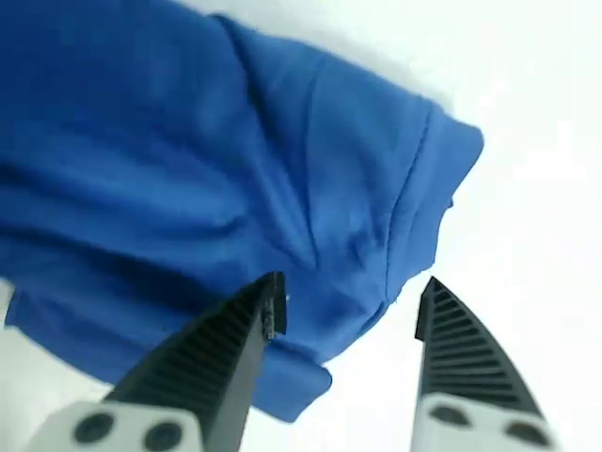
pixel (301, 421) observed depth	8.3 inches.
far object pixel (343, 286) vs pixel (320, 416)	Pixel (320, 416).
measured distance pixel (494, 268) to pixel (470, 271)	0.4 inches.
